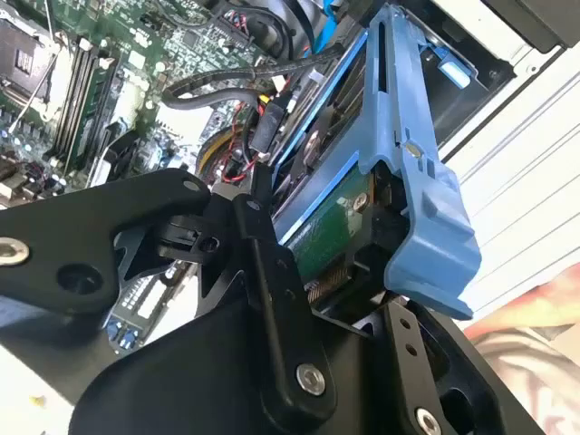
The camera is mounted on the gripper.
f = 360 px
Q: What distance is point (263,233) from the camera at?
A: Approximately 10.4 centimeters
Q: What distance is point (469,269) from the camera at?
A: Approximately 8.5 centimeters
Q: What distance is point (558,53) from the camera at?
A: Approximately 15.4 centimeters
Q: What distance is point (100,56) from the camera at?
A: Approximately 32.3 centimeters
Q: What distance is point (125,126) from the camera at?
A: Approximately 37.1 centimeters
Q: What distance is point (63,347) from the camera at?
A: Approximately 6.3 centimeters
